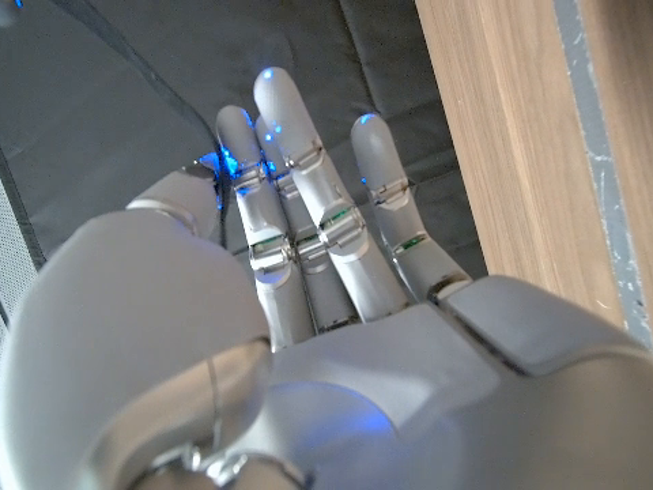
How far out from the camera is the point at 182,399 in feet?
0.132

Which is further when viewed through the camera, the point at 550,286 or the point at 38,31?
the point at 38,31

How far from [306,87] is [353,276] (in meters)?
0.462

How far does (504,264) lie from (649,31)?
0.282 metres

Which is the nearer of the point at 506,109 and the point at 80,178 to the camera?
the point at 506,109

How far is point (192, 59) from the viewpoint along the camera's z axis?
50.6cm

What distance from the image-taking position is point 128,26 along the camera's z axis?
1.680 feet

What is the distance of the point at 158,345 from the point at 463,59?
375 millimetres

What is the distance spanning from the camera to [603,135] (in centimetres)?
18.5

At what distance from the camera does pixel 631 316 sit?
0.207 m

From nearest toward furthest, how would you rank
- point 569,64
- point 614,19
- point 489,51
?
point 614,19
point 569,64
point 489,51

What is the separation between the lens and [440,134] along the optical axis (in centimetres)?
48.1

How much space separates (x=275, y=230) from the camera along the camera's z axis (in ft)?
0.359

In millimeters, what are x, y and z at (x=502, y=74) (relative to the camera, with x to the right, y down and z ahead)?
(140, -126, 266)

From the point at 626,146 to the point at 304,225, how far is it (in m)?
0.175

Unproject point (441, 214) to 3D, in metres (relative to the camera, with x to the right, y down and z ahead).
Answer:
(0.175, -0.043, 0.495)

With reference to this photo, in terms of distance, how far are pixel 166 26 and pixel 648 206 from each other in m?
0.639

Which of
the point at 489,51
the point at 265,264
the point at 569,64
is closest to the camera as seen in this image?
the point at 265,264

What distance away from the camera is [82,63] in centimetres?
53.4

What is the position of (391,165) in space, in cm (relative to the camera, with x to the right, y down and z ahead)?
(2.2, -2.6, 11.2)

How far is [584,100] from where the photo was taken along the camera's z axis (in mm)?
190

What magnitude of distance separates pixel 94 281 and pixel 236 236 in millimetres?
511

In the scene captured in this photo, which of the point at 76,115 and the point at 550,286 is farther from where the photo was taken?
the point at 76,115
